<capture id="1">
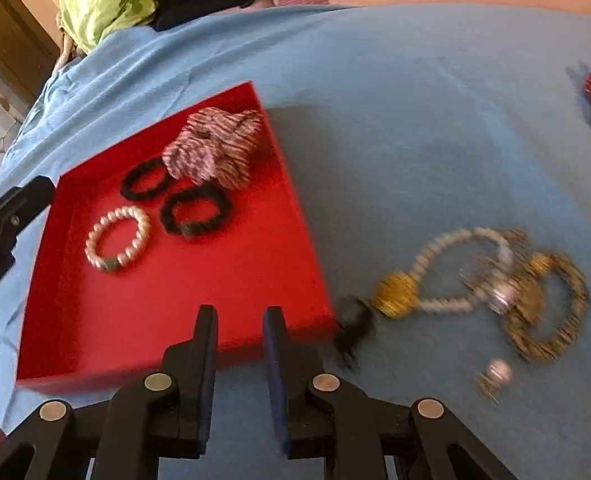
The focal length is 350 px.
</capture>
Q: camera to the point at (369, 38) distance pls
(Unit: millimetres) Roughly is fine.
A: I'd estimate 346 mm.
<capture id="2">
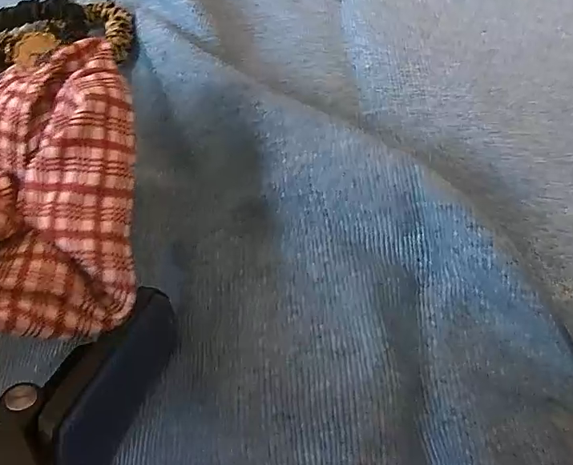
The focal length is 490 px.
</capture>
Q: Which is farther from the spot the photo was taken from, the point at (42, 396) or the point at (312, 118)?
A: Looks like the point at (312, 118).
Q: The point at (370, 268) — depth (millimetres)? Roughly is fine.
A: It's about 123 mm away.
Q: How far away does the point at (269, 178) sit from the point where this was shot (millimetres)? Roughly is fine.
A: Estimated at 141 mm.
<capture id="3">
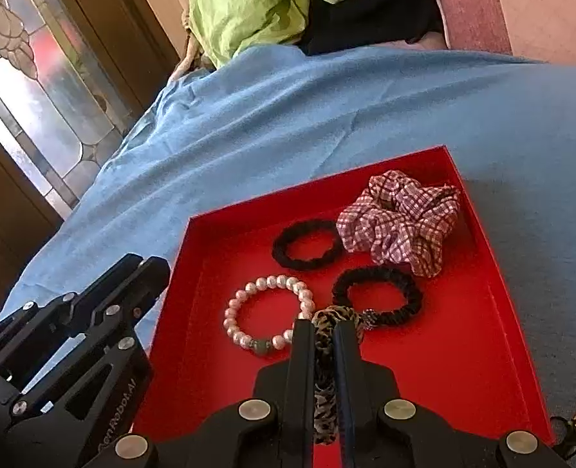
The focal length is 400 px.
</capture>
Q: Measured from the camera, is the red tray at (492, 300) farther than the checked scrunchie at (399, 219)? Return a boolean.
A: false
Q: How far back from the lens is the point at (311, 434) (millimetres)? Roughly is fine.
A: It's about 76 mm away.
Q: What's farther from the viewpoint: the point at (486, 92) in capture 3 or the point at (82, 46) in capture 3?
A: The point at (82, 46) in capture 3, I'd say.
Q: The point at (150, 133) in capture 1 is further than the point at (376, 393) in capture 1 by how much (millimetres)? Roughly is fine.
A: Approximately 145 mm.
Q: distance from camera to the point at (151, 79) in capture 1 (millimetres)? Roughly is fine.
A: That's 435 mm.
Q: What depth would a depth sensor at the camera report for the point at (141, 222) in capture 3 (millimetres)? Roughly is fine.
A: About 457 mm from the camera.
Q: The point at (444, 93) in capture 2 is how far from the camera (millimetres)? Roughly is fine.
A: The point at (444, 93) in capture 2 sits about 158 mm away.
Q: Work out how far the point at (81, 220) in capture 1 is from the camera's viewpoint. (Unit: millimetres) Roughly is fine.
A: I'd estimate 306 mm.
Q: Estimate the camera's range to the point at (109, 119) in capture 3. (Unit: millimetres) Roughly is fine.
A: Somewhere near 1011 mm.
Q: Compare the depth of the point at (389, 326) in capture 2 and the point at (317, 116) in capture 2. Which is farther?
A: That would be the point at (317, 116) in capture 2.
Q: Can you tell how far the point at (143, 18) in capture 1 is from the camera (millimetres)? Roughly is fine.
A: Roughly 519 mm from the viewpoint.
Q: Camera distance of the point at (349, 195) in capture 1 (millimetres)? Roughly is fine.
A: 238 mm, roughly.
